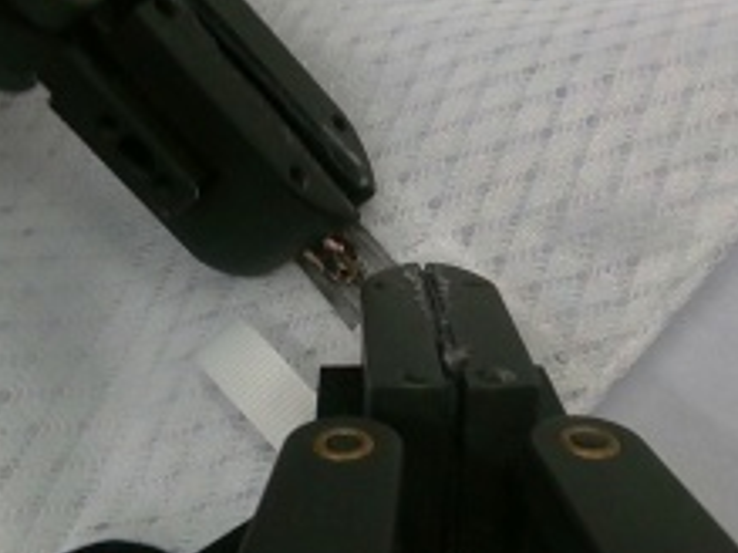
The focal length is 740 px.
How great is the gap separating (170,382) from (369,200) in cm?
4.3

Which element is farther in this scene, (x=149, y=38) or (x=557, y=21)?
(x=557, y=21)

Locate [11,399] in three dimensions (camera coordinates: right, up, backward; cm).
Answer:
(-5.8, -2.0, -12.0)

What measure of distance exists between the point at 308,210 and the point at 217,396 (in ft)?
0.102

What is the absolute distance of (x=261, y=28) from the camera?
114 mm

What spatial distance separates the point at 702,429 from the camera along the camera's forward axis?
10.5 cm

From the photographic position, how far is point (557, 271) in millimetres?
116

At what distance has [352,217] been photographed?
0.357ft

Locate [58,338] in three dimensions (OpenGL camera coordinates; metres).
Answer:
(-0.053, -0.011, -0.125)

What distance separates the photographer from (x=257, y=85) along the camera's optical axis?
0.109m

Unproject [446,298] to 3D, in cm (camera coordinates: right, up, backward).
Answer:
(0.9, -0.3, -8.9)

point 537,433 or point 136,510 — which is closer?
point 537,433

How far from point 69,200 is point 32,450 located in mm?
48

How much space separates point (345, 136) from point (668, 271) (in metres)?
0.055

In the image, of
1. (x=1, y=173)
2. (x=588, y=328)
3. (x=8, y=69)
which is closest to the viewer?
(x=8, y=69)

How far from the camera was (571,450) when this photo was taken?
66 millimetres

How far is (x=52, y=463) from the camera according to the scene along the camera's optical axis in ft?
0.375

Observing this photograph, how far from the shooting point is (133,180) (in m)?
0.103

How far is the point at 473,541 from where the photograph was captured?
0.244 ft

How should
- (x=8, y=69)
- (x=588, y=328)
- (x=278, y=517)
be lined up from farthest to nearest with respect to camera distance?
1. (x=588, y=328)
2. (x=8, y=69)
3. (x=278, y=517)

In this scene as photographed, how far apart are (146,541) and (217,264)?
0.041 meters

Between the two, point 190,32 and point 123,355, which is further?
point 123,355

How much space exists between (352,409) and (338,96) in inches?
3.01
